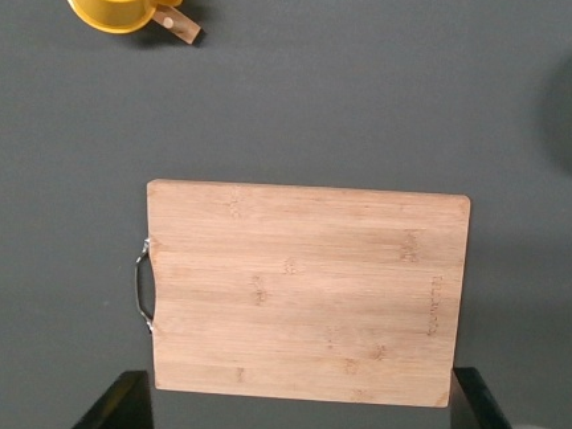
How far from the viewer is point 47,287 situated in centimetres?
59.3

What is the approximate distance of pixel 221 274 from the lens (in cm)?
55.4

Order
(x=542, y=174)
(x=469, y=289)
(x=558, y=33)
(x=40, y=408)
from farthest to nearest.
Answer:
(x=40, y=408), (x=469, y=289), (x=542, y=174), (x=558, y=33)

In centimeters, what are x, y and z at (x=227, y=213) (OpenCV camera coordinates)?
(-6.0, -0.1, 53.8)

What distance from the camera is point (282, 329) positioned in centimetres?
55.9

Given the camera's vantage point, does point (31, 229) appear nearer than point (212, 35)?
No

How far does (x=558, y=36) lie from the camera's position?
46.6 cm

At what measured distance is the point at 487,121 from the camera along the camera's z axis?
19.37 inches

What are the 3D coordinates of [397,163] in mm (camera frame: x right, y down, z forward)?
(114, -52, 512)

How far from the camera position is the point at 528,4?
0.46 m

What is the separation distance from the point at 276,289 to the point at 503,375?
270 mm

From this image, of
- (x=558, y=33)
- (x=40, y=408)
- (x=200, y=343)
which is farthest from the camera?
(x=40, y=408)

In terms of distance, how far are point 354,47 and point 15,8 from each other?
1.106ft

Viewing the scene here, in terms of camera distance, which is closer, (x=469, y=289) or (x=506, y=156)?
(x=506, y=156)

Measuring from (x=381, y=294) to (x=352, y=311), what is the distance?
0.120 feet

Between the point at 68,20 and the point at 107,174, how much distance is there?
0.15 metres

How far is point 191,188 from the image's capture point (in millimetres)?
538

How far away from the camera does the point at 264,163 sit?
0.53 m

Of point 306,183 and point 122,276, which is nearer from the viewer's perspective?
point 306,183

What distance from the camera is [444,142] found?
50.2 cm

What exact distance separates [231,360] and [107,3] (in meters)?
0.37

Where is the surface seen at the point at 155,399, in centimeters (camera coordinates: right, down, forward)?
(-14.9, 21.3, 60.8)

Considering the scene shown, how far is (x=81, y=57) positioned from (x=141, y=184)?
138 mm
